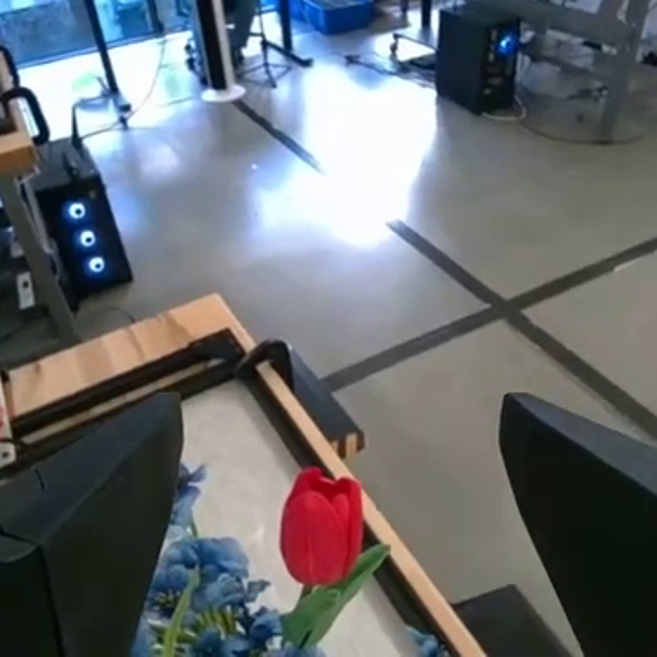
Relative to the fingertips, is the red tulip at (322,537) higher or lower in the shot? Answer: lower
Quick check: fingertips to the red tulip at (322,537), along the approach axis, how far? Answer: 7.7 cm
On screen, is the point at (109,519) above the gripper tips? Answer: no
